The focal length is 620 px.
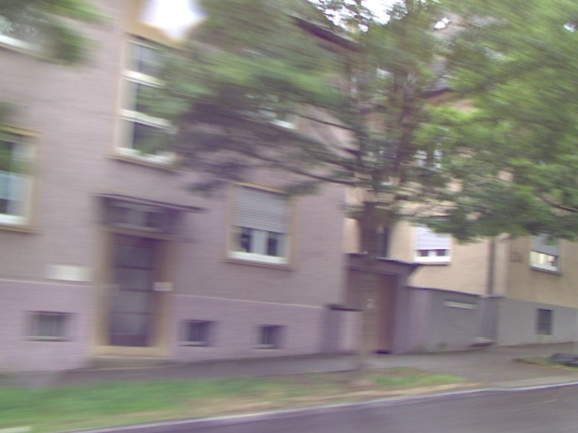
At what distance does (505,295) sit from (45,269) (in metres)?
13.8

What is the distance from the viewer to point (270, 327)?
1441cm

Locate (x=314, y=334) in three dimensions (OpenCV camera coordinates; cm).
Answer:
(59, 270, 1482)

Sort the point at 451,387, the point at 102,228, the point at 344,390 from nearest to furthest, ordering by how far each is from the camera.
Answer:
the point at 344,390, the point at 451,387, the point at 102,228

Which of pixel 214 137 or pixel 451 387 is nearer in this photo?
pixel 214 137

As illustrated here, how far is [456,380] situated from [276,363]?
3.37m

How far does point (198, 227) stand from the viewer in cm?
1296

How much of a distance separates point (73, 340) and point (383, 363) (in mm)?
6067

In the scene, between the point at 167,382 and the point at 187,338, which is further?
the point at 187,338

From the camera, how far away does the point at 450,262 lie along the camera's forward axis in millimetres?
20434

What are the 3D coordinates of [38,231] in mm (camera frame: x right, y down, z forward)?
(-4470, 234, 10718)

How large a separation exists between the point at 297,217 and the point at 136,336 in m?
4.82

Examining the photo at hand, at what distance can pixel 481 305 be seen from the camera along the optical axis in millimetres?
19378

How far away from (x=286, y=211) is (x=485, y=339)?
7743 mm

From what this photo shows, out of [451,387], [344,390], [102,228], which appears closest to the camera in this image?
[344,390]

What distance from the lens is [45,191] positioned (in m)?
10.8

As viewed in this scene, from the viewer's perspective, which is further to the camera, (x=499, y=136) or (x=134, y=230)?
(x=499, y=136)

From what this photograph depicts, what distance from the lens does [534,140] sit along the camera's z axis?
1196cm

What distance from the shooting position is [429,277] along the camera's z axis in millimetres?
20929

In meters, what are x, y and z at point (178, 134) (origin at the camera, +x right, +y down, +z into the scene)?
(-1.68, -1.18, 9.37)

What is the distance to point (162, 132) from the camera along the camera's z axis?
957 centimetres

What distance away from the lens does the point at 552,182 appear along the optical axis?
1417cm

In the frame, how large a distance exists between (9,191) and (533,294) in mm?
16268
